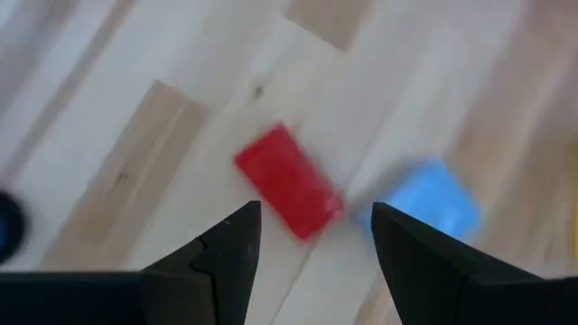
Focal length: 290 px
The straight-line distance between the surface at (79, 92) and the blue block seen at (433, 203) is 209 millimeters.
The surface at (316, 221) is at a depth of 162 millimeters.
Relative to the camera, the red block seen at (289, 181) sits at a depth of 162 millimeters.
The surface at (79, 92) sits 169 millimeters from the camera.
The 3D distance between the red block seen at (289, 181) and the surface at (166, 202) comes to 74 millimeters.
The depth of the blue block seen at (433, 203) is 156 millimeters.
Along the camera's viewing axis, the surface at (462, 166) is 187 millimeters out.
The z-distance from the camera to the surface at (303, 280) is 176 millimeters.
